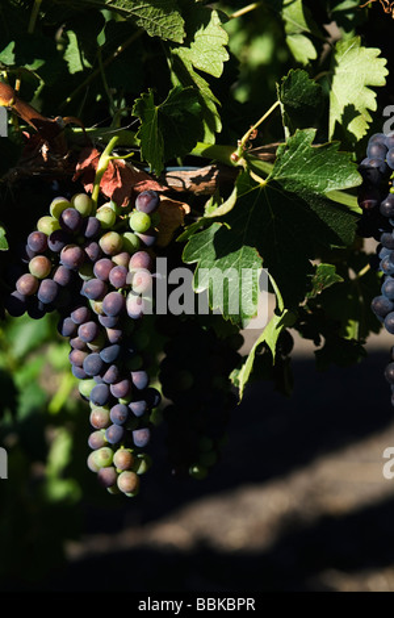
[request] What's the spatial distance between the spot at pixel (109, 316) and the green grape leaf at pixel (281, 218)?
1: 4.6 centimetres
2: 7.2 centimetres
3: 11.3 centimetres
4: 17.9 centimetres
[reply] 3
[request] need distance the bunch of grapes at pixel (100, 320) to the grapevine stem at pixel (103, 168)
1: 18.6 centimetres
2: 4.1 centimetres
3: 8.8 centimetres
4: 1.9 centimetres
[reply] 3
[request] does the green grape leaf at pixel (281, 218) exceed 100 centimetres in distance from the camera
1: No
2: Yes
[reply] 1
[request] For this image, determine the depth of the grapevine stem at pixel (103, 168).
1: 148.5 centimetres
2: 72.1 centimetres
3: 35.1 centimetres
[reply] 2
[request] Compute the depth of the bunch of grapes at pixel (100, 320) in camera coordinates.
1: 46.1 centimetres
2: 72.8 centimetres
[reply] 2
